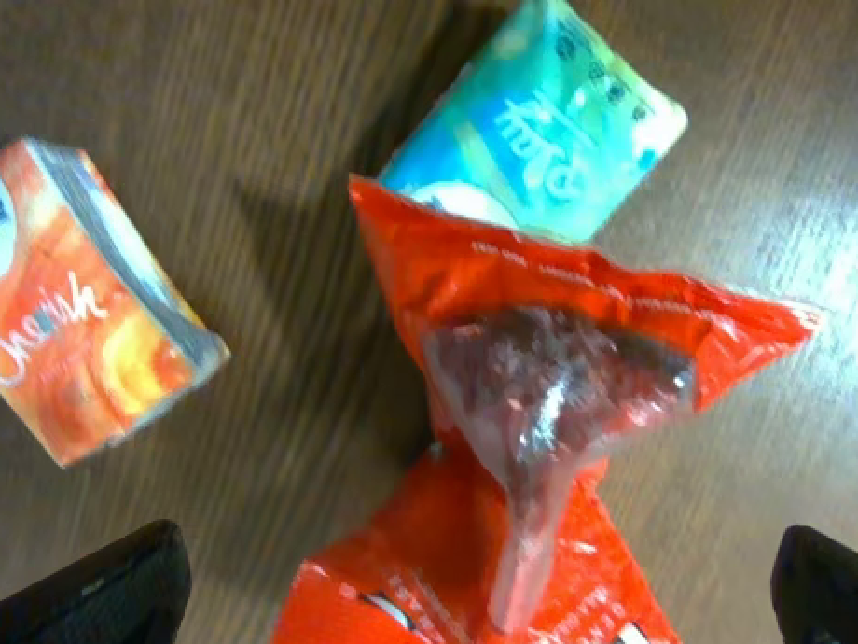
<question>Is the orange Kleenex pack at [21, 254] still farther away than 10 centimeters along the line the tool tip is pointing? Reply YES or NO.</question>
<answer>NO</answer>
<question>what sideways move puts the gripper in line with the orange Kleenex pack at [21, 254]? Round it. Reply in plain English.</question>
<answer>The arm's lateral step to align the jaws with the orange Kleenex pack at [21, 254] is 12 centimeters left.</answer>
